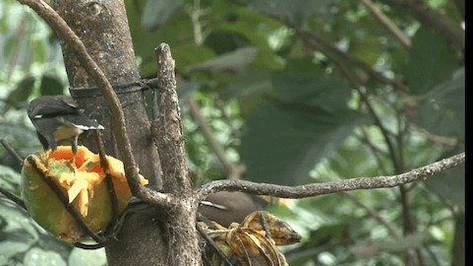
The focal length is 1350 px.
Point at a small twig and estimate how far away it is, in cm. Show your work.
Location: (333, 184)
Endpoints: (198, 196), (463, 161)
Size in the image = √((463 - 198)² + (196 - 161)²) = 267 px
True size ≈ 37.4 cm
Distance = focal length × true size / size in the image = 1350 × 37.4 / 267 = 189.1 cm
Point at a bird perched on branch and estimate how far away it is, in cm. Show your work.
Location: (59, 120)
Endpoints: (28, 108), (102, 128)
Size in the image = √((102 - 28)² + (128 - 108)²) = 77 px
True size ≈ 10.7 cm
Distance = focal length × true size / size in the image = 1350 × 10.7 / 77 = 187.6 cm
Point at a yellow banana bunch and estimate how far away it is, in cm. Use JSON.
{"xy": [248, 265], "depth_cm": 188.4}
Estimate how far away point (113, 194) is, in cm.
182.0
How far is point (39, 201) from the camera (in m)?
1.81
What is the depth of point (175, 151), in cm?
182.9
